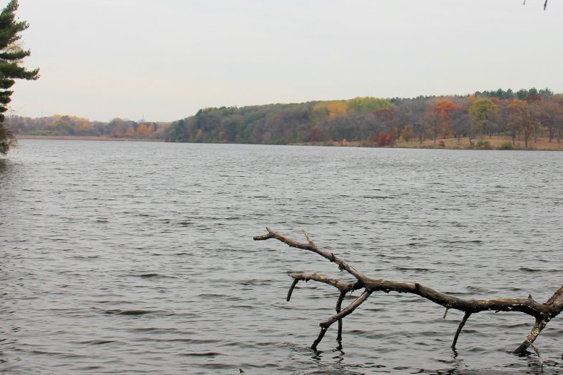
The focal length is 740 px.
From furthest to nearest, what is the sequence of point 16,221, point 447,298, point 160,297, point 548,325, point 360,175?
point 360,175, point 16,221, point 160,297, point 548,325, point 447,298

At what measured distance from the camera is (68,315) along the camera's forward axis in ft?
49.1

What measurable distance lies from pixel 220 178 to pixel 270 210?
31.5m

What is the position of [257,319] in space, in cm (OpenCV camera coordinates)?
(-44, 257, 1459)

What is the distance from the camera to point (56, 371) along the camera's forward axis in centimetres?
1125

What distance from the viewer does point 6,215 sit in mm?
33012

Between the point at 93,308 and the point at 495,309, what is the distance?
8.34 metres

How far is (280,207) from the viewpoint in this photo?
134 ft

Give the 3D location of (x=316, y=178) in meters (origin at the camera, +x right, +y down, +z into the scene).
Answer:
(3.52, -0.92, 72.38)

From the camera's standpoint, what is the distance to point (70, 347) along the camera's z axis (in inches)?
492

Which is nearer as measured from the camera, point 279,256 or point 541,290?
point 541,290

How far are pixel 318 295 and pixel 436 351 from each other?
17.2ft

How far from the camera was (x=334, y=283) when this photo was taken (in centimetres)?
1185

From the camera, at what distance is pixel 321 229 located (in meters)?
30.2

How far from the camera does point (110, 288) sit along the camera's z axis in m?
17.7

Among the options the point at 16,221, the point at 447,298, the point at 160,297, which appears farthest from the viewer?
the point at 16,221

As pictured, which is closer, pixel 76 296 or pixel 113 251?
pixel 76 296

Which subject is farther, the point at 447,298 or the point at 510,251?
the point at 510,251

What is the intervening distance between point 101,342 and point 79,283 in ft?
19.0

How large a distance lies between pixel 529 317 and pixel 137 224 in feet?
65.7

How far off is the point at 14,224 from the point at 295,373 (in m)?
21.8

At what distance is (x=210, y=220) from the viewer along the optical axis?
33.8 m

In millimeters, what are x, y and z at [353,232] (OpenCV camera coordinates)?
(2862, 1782, 29320)
